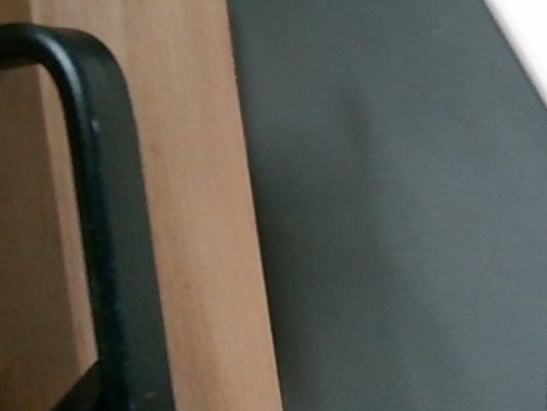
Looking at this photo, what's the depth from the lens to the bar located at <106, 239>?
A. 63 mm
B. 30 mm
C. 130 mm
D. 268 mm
C.
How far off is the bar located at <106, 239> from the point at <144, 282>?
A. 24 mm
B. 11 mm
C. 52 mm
B.
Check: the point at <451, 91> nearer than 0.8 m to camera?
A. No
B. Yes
B.
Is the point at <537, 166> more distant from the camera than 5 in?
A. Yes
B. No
A.
